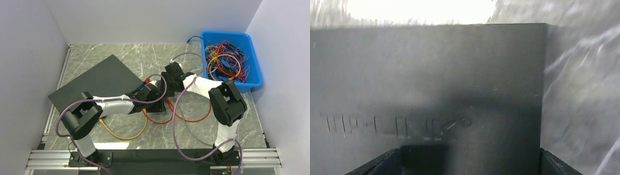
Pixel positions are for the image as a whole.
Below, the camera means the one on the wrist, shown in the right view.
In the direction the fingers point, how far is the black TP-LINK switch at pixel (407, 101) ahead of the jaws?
1.8 cm.
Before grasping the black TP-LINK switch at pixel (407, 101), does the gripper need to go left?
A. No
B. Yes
B
